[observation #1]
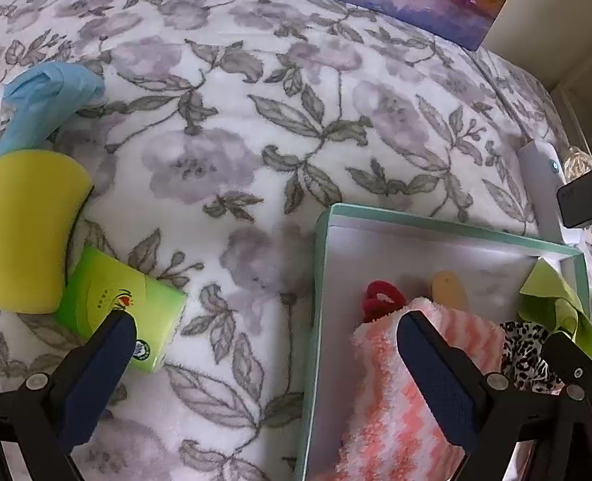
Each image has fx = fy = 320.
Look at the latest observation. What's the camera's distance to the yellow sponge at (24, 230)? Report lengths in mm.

~123 mm

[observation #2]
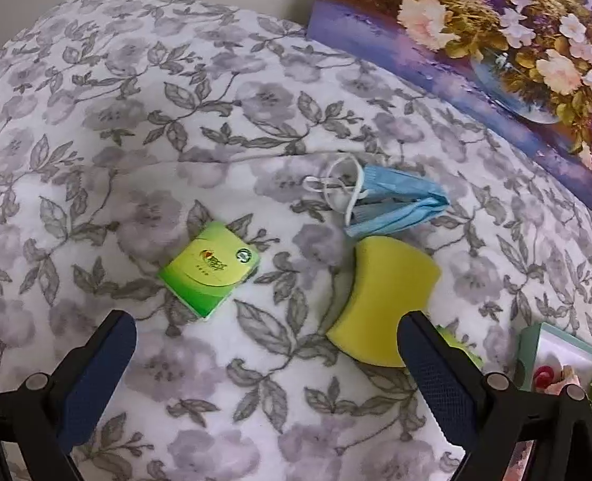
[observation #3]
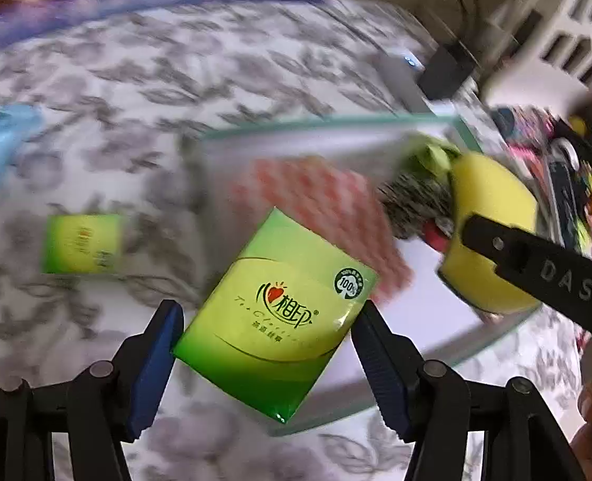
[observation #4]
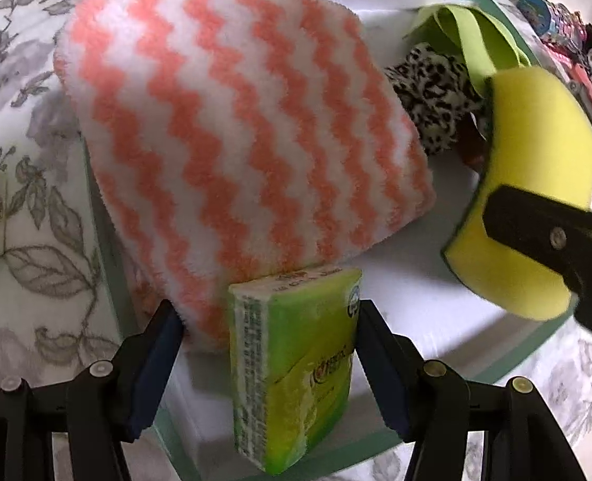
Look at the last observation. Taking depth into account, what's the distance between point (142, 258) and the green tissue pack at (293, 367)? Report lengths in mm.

~57 mm

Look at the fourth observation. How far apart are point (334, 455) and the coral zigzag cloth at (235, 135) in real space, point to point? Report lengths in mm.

~124 mm

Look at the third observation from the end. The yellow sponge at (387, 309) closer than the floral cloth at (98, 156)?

yes

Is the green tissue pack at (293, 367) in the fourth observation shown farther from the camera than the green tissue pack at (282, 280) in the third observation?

no

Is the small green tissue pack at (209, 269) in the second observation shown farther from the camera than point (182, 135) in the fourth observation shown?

yes

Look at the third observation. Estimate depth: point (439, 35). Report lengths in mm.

~489 mm

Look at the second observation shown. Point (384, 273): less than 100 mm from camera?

no

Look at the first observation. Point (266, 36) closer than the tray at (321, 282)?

no

